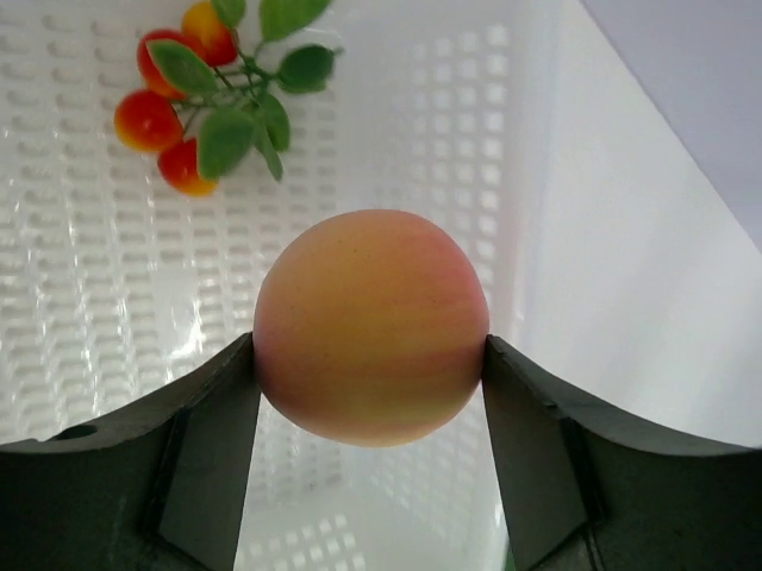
- Could you check which is nearer to the camera, the white tray at column 83, row 297 or the peach at column 373, row 327? Answer in a sentence.
- Between the white tray at column 83, row 297 and the peach at column 373, row 327, the lens is nearest to the peach.
- Give your best guess for how wide the peach at column 373, row 327 is. Answer in a sentence.
- A grasp on the peach at column 373, row 327 requires a jaw opening of about 2.6 inches.
